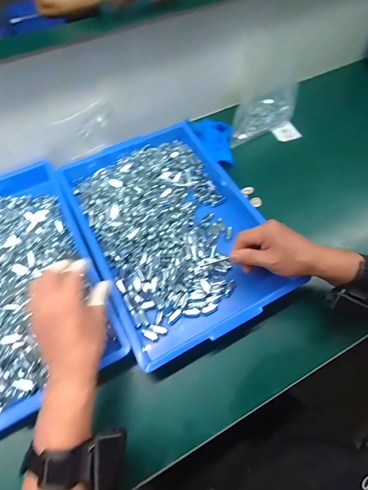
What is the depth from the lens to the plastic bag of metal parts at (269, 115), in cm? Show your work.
Opposite edges: (231, 135), (300, 135)
True span parallel to the image plane ≈ 16.3 cm
Apparent span = 300 - 231 = 69 px
Focal length ≈ 290 px
Depth = focal length × true span / apparent span = 290 × 16.3 / 69 = 68.5 cm
